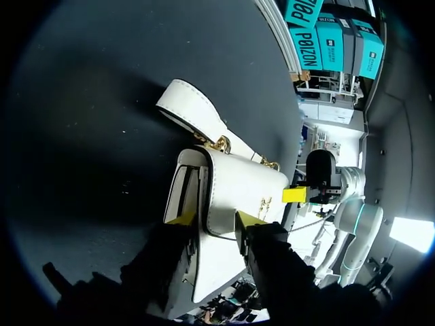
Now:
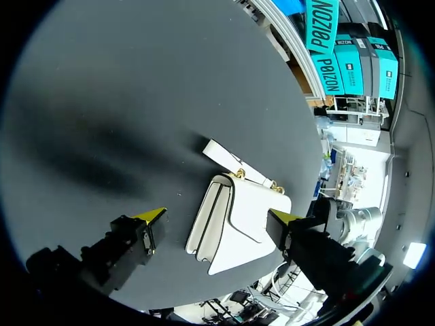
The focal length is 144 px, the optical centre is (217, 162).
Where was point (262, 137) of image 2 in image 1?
[245, 97]
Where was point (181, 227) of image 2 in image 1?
[141, 240]
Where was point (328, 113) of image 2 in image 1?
[299, 90]
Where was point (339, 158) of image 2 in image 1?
[311, 135]
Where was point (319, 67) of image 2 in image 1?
[297, 41]
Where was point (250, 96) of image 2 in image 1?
[229, 44]
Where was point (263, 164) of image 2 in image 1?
[248, 133]
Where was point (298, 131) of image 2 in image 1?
[281, 98]
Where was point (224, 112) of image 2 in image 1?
[193, 55]
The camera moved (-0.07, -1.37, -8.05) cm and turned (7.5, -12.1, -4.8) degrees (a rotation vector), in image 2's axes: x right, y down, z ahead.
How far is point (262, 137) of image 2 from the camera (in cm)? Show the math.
Same point in image 1: (245, 97)
Lens distortion: too large to triangulate
Depth ≈ 26.3 cm
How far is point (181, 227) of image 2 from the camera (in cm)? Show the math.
Same point in image 1: (141, 240)
Lens distortion: too large to triangulate
Depth ≈ 18.4 cm
